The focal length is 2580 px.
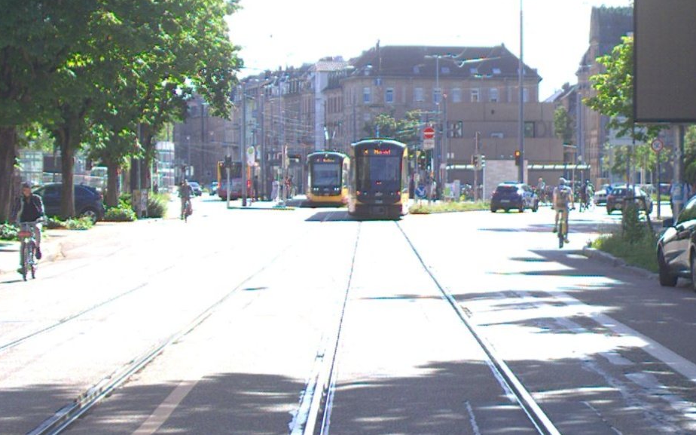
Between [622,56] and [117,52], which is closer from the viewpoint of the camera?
[622,56]

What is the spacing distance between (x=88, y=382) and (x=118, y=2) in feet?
168

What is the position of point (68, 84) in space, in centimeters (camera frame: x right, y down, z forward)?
(-780, -370, 7228)

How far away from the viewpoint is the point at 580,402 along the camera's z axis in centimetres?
1771

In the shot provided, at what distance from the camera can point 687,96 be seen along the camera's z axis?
53.0 metres

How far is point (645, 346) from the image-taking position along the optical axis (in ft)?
78.4

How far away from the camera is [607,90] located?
2361 inches

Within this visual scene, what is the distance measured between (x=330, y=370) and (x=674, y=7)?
3333 centimetres

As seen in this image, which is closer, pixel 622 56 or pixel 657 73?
pixel 657 73

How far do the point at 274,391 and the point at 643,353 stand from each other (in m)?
5.05

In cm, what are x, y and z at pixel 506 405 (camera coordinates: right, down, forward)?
(108, 128, 1767)

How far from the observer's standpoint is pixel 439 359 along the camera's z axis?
2214cm

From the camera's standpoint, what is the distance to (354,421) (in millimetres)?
16474

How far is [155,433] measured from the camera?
51.2 ft

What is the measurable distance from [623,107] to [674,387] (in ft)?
136

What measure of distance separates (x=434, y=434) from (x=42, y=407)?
317cm

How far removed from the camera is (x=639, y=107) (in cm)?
6021

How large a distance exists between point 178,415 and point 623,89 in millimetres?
44363

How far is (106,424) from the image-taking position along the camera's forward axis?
1629cm

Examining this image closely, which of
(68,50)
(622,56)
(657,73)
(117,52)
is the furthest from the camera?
(117,52)

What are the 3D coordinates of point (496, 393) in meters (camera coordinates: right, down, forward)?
(1.08, 1.27, 18.66)

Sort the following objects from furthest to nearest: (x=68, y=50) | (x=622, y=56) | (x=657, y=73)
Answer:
1. (x=68, y=50)
2. (x=622, y=56)
3. (x=657, y=73)

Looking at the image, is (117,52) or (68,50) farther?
(117,52)
